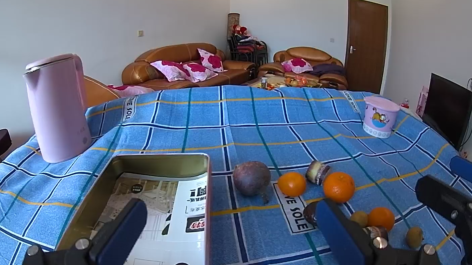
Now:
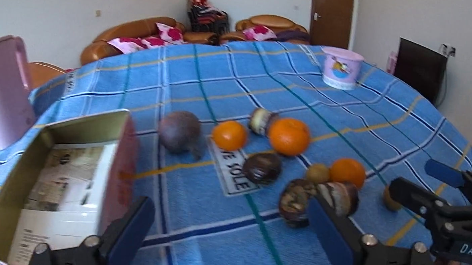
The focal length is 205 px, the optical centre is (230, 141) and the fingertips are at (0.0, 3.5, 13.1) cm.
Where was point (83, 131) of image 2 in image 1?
[156, 165]
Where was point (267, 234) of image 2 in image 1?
[321, 264]
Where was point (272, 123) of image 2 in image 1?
[326, 175]
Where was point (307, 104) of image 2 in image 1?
[351, 154]
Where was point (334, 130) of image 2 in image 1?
[372, 181]
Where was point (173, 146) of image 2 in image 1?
[249, 191]
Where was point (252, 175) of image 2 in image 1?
[311, 219]
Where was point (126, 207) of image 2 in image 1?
[212, 241]
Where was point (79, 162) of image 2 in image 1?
[154, 194]
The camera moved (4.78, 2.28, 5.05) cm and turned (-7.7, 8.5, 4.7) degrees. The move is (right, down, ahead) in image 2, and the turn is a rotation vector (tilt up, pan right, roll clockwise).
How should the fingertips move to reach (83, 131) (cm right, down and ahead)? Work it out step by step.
Match in image 1: (156, 165)
Lens distortion: too large to triangulate
Depth by eye ~ 22.1 cm
Right of the camera ~ -19.5 cm
Down from the camera ~ -1.3 cm
Offset = (right, down, depth) - fingertips = (-19.5, -1.3, 22.1) - (0.0, 3.5, 13.1) = (-19.5, -4.8, 9.0) cm
Is that point where the fingertips would close? no
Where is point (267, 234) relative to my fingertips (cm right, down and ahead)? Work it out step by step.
Match in image 1: (321, 264)
Lens distortion: too large to triangulate
Depth by eye ~ 14.9 cm
Right of the camera ~ 2.9 cm
Down from the camera ~ 7.3 cm
Offset = (right, down, depth) - fingertips = (2.9, 7.3, 14.9) - (0.0, 3.5, 13.1) = (2.9, 3.8, 1.8) cm
Is that point where the fingertips would close? no
